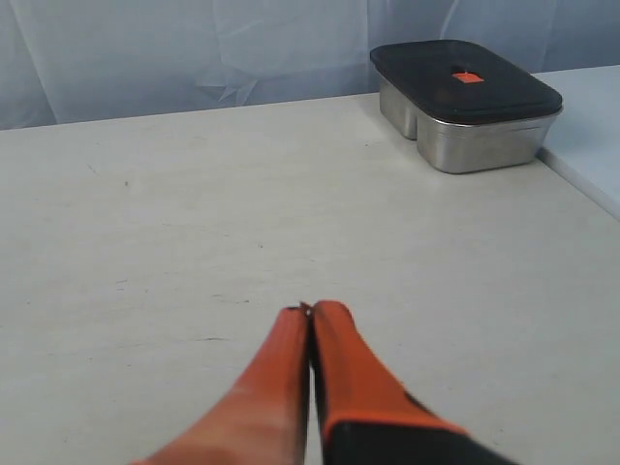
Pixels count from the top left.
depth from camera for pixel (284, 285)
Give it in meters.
0.381
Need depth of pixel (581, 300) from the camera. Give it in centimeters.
36.5
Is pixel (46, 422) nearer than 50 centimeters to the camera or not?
yes
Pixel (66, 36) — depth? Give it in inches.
25.0
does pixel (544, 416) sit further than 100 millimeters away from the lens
yes
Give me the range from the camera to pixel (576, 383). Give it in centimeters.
30.8
